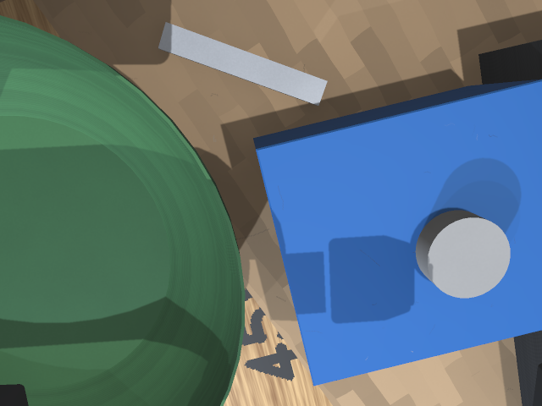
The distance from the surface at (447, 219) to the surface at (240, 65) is 97 mm.
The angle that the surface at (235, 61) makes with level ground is 0 degrees.
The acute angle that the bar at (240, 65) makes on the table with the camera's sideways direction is 19 degrees.
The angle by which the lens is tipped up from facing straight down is 12 degrees.
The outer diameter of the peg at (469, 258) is 26 mm.
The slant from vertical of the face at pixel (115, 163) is 90 degrees.
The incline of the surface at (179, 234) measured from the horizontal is 38 degrees.
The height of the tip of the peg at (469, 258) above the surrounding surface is 10 mm.
